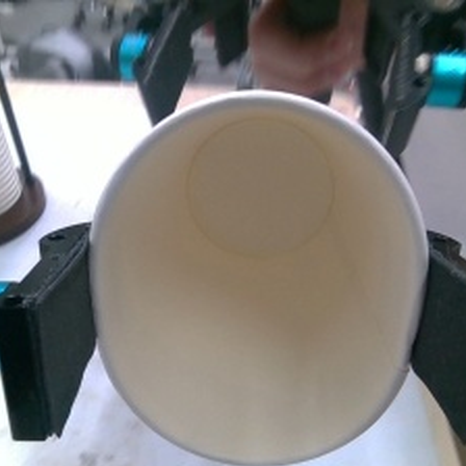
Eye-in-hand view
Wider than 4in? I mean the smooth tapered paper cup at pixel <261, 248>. No
